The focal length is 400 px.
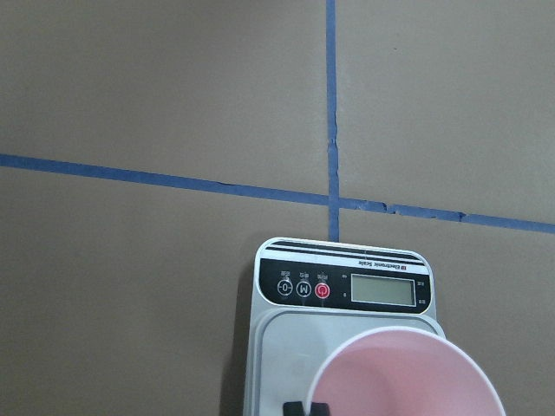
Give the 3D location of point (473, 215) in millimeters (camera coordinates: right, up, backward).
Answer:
(169, -4, -349)

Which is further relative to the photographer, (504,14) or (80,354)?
(504,14)

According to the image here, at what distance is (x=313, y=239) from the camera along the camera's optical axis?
0.314 m

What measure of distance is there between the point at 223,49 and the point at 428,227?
23.5cm

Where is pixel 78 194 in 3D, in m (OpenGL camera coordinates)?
(-0.145, 0.012, -0.293)

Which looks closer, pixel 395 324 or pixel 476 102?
pixel 395 324

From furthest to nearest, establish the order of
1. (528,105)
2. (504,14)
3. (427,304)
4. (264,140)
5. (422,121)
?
(504,14)
(528,105)
(422,121)
(264,140)
(427,304)

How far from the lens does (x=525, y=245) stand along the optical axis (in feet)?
1.144

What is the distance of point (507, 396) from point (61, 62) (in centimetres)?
43.6

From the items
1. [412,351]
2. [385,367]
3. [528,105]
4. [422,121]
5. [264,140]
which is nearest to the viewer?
[412,351]

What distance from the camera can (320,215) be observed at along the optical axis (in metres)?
0.322

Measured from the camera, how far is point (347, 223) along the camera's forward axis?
325 millimetres

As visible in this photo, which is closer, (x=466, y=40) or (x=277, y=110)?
(x=277, y=110)

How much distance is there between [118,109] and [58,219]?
9.8cm

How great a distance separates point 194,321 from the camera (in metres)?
0.279

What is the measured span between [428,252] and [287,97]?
17.7 centimetres

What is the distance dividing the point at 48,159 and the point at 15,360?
0.461 ft

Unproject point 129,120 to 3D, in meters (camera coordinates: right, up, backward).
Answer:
(-0.117, 0.071, -0.320)

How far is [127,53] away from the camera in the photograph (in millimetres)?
338

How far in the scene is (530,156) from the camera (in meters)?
0.382

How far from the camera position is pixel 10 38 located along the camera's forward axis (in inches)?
12.76

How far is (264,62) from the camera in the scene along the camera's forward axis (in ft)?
1.181

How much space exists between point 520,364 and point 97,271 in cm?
32.5
